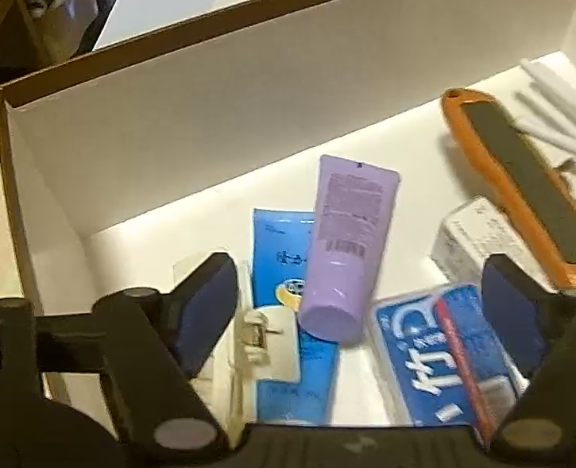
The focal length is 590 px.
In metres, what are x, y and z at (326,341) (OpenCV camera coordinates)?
(0.017, 0.049, 0.268)

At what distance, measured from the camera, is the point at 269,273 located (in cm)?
29.1

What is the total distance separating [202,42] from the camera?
9.26 inches

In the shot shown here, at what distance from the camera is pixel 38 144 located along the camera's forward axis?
0.239 metres

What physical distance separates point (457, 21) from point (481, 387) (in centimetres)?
19.0

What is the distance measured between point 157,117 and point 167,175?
1.69 inches

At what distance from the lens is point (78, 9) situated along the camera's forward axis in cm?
127.6

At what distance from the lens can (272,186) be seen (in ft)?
1.063

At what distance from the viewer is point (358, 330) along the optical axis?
0.254 m

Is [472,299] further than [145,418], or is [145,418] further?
[472,299]

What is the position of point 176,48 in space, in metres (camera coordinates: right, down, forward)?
(-0.047, -0.075, 0.232)

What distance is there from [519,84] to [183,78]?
0.227m

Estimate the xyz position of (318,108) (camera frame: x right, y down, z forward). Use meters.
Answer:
(0.016, -0.066, 0.306)

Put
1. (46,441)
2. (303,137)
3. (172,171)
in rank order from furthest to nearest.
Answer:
(303,137)
(172,171)
(46,441)

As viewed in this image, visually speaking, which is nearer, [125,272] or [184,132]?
[184,132]

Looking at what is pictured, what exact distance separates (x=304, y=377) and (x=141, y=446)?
190mm

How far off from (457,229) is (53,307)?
177mm

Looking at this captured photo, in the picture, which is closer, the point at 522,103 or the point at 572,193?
the point at 572,193

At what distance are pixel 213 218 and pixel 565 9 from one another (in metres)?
0.254

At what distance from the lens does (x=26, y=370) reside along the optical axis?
0.077m

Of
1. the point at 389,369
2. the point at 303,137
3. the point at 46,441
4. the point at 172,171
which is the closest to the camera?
the point at 46,441

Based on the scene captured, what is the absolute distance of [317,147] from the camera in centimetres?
33.4

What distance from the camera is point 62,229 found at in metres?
0.264
